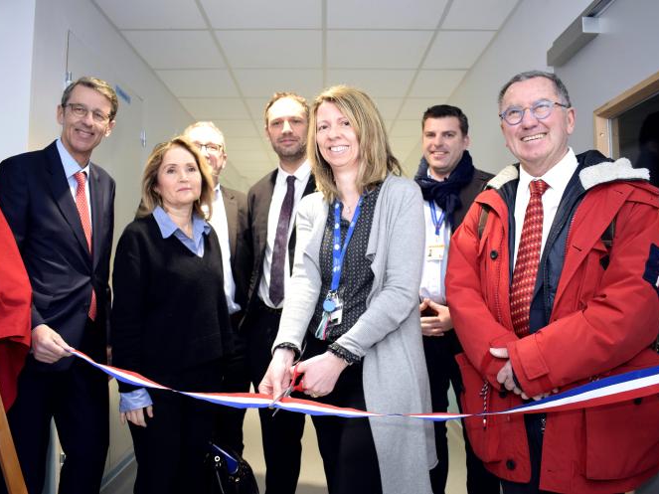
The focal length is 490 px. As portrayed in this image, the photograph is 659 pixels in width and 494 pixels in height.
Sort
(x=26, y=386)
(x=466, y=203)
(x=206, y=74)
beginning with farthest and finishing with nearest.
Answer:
(x=206, y=74) > (x=466, y=203) > (x=26, y=386)

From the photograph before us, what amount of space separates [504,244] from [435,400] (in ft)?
3.01

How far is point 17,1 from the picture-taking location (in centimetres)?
265

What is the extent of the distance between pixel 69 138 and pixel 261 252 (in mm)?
968

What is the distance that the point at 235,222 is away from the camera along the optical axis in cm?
246

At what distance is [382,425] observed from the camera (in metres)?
1.31

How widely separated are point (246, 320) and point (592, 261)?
4.87 feet

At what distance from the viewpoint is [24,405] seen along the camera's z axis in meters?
1.87

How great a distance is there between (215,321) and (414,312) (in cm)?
89

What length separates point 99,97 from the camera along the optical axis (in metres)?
2.21

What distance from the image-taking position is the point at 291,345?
56.5 inches

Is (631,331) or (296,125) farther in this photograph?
(296,125)

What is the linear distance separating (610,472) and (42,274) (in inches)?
78.9

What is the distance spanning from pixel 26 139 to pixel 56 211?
0.89 m

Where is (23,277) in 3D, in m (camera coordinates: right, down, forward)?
(-1.03, 0.10, 1.65)

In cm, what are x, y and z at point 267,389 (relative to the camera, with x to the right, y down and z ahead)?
(-18, 42, 147)

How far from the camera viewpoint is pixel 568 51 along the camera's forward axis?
2.80 m

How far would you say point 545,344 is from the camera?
131 centimetres

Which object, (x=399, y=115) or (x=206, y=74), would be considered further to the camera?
(x=399, y=115)

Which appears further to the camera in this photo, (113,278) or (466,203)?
(466,203)

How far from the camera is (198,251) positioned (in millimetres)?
2072

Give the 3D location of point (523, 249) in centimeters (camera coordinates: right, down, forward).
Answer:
(60, 1, 153)

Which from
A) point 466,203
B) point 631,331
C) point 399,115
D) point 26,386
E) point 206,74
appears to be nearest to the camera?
point 631,331
